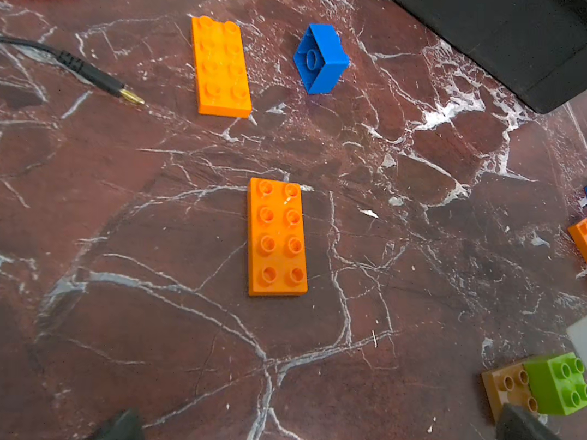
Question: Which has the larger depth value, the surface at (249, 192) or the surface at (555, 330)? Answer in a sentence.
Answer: Of the surface at (249, 192) and the surface at (555, 330), the one farther from the camera is the surface at (555, 330).

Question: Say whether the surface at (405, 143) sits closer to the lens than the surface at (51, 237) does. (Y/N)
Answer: N

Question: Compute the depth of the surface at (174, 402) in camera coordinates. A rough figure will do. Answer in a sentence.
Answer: From the lens, the surface at (174, 402) is about 17 centimeters away.

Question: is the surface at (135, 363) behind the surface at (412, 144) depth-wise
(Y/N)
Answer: N

